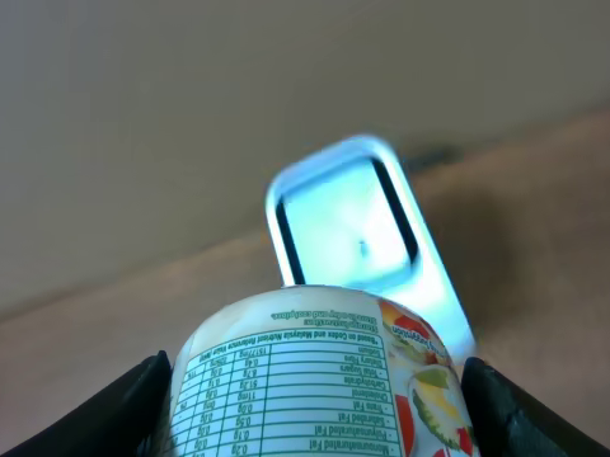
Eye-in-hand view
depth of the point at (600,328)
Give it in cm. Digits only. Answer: 21.8
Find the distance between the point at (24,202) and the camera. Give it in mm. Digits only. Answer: 364
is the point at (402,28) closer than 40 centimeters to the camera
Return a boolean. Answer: True
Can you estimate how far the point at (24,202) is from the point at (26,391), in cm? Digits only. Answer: 20.3
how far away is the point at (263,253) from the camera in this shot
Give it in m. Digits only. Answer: 0.372
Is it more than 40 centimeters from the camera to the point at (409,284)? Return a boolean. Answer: False
